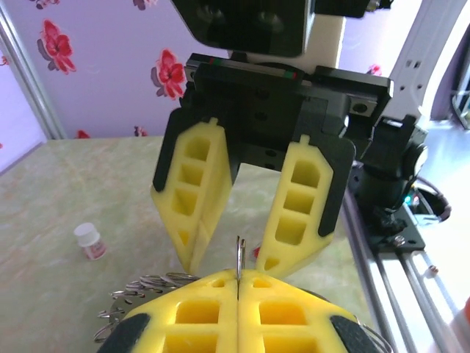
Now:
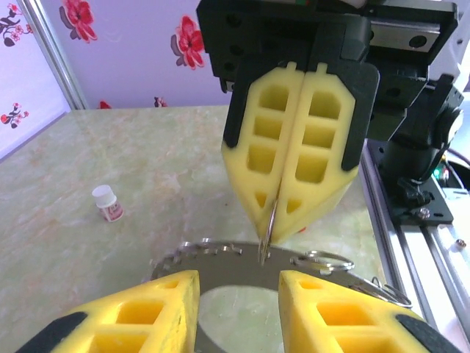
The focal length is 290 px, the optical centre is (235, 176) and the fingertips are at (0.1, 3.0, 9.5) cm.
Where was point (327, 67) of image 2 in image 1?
[310, 139]
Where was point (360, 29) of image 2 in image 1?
[340, 106]
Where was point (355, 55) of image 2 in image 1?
[334, 130]
